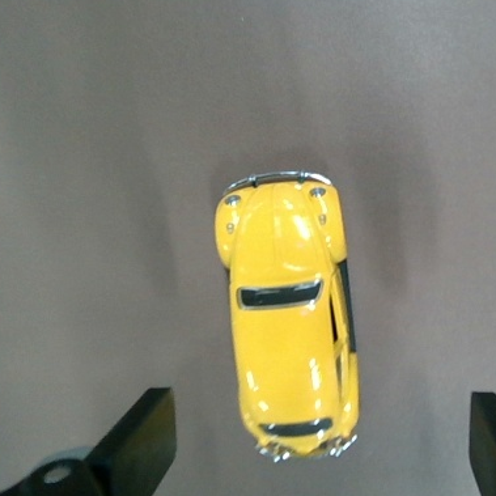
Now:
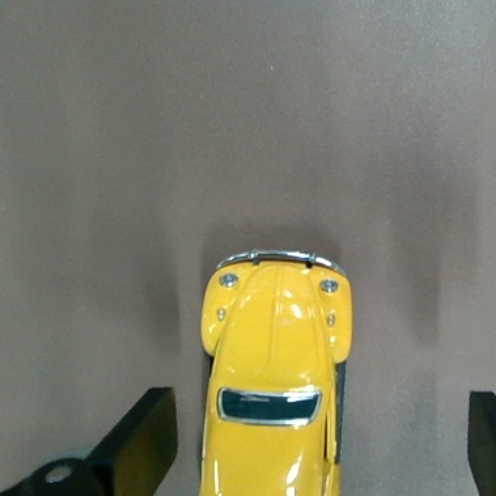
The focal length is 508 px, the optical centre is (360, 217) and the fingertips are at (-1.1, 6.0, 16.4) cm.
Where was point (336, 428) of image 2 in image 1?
[345, 316]
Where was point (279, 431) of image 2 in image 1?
[291, 312]
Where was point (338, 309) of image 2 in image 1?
[328, 211]
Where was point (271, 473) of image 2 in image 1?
[292, 352]
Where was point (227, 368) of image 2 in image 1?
[241, 271]
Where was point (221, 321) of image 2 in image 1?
[231, 234]
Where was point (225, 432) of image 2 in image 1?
[248, 321]
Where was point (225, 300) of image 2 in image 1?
[232, 216]
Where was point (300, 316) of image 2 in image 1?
[296, 220]
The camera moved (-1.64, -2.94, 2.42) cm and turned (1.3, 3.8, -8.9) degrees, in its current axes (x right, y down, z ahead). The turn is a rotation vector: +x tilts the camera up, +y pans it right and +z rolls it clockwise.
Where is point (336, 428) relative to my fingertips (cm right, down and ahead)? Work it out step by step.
Same point in image 1: (345, 316)
Lens distortion: small
Corrected for the turn = (345, 316) rotated by (-1.3, -3.8, 8.9) degrees = (295, 322)
Parallax in y = 322 - 428 = -106 px
Pixels from centre = 322 - 217 = 105 px
Depth = (focal length × move down - pixels from centre × move ahead) / parallax = (508 × (-2.94) - 105 × 2.42) / (-106) = (-1493.52 - 254.1) / (-106) = -1747.62 / (-106) = 16.5 cm
Right of the camera = (x - centre x) × depth / focal length = (336 - 360) × 16.5 / 508 = -0.8 cm
Down from the camera = (y - centre y) × depth / focal length = (428 - 217) × 16.5 / 508 = 6.9 cm
Offset = (right, down, depth) - fingertips = (-0.8, 6.9, 16.5) - (-1.1, 6.0, 16.4) = (0.3, 0.9, 0.1) cm
Would the fingertips close on that exact spot? yes
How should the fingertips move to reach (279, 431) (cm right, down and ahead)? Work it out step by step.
Same point in image 1: (291, 312)
Lens distortion: small
Corrected for the turn = (291, 312) rotated by (-1.3, -3.8, 8.9) degrees = (241, 311)
Parallax in y = 311 - 431 = -120 px
Pixels from centre = 311 - 217 = 94 px
Depth = (focal length × move down - pixels from centre × move ahead) / parallax = (508 × (-2.94) - 94 × 2.42) / (-120) = (-1493.52 - 227.48) / (-120) = -1721 / (-120) = 14.3 cm
Right of the camera = (x - centre x) × depth / focal length = (279 - 360) × 14.3 / 508 = -2.3 cm
Down from the camera = (y - centre y) × depth / focal length = (431 - 217) × 14.3 / 508 = 6.0 cm
Offset = (right, down, depth) - fingertips = (-2.3, 6.0, 14.3) - (-1.1, 6.0, 16.4) = (-1.2, 0.0, -2.1) cm
Would the fingertips close on that exact spot? yes
